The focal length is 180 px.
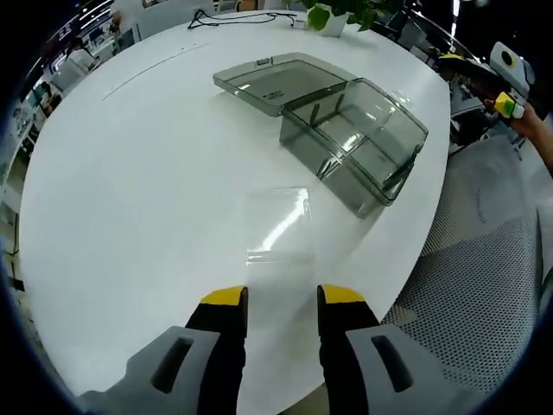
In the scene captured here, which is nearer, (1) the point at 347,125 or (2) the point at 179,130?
(2) the point at 179,130

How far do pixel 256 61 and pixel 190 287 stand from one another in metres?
0.273

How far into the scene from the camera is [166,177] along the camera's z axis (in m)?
0.147

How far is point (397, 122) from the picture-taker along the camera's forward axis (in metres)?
0.189

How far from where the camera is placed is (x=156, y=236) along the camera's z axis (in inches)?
4.99

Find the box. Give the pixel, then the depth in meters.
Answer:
[359,143], 0.191 meters

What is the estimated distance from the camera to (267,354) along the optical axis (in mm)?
105

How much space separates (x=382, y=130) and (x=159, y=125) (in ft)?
0.956

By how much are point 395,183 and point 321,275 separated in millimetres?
97

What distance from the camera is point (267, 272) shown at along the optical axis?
0.426 feet

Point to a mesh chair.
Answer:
(484,260)

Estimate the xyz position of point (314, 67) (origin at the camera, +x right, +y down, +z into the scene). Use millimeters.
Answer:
(52, -215, 217)

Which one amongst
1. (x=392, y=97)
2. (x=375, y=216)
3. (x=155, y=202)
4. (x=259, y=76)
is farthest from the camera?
(x=392, y=97)

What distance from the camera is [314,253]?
0.139 m

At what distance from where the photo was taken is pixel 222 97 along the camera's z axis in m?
0.196

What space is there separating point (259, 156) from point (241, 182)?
0.105 ft

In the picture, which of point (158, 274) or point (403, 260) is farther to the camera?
point (403, 260)

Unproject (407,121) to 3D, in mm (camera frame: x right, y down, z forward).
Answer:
(166, -111, 176)

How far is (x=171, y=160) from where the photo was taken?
0.154 m
